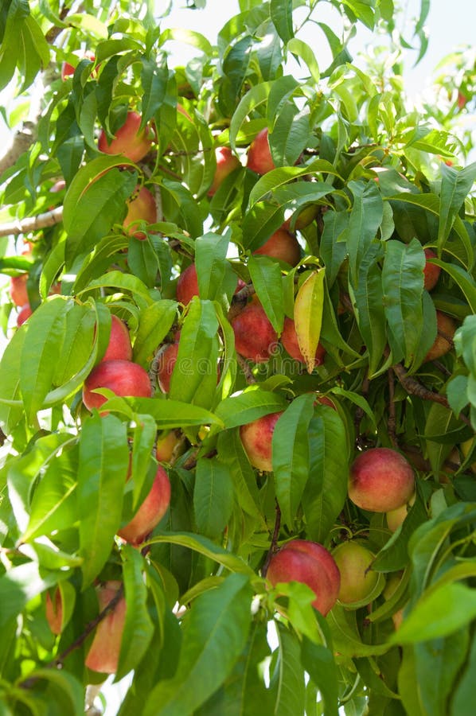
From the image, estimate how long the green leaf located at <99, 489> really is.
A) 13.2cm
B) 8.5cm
A) 13.2cm
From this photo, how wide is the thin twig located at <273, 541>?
0.6cm
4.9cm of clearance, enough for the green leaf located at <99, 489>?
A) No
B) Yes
B) Yes
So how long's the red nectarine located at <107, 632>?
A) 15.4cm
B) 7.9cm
B) 7.9cm
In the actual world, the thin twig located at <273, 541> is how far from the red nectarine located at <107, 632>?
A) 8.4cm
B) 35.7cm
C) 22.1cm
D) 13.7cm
C) 22.1cm
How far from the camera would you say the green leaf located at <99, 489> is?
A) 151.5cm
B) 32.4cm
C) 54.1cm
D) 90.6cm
D) 90.6cm
